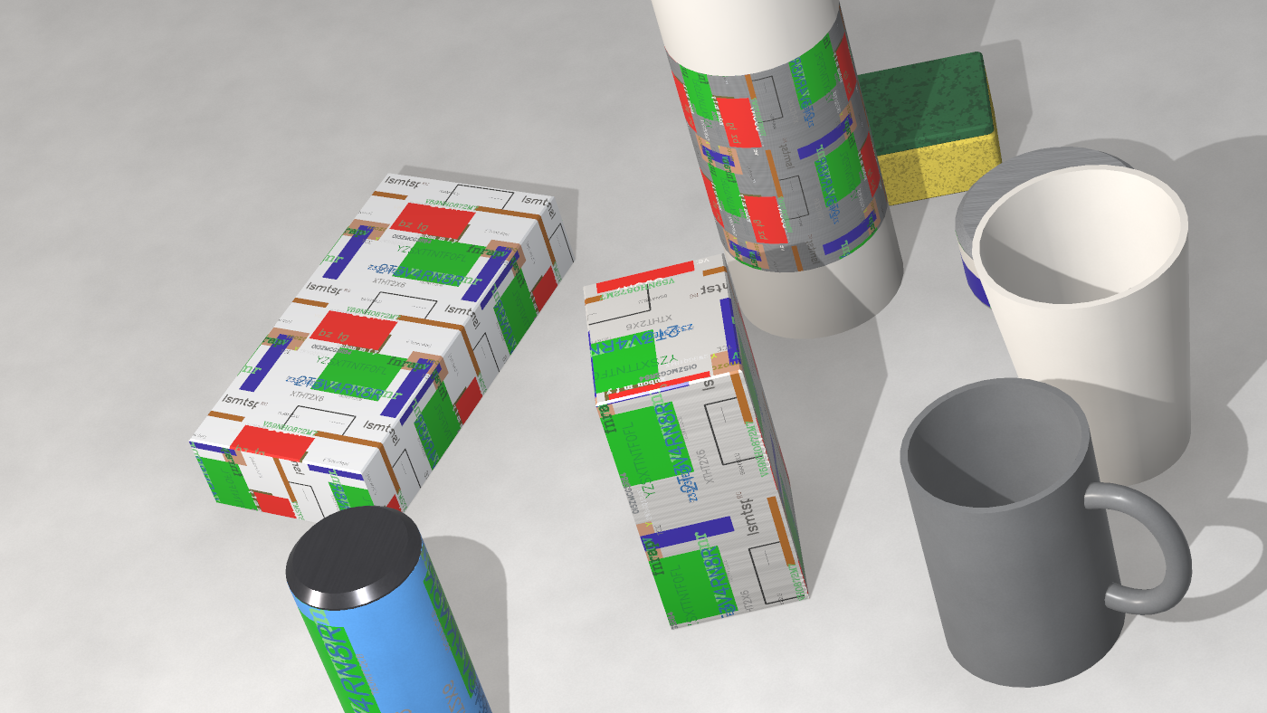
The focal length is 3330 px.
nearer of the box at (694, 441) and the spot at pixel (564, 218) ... The box at (694, 441)
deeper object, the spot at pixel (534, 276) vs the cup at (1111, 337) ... The spot at pixel (534, 276)
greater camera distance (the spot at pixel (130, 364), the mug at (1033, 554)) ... The spot at pixel (130, 364)
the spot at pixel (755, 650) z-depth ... 4.4 feet
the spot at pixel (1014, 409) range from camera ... 4.2 feet
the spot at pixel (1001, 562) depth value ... 4.1 feet
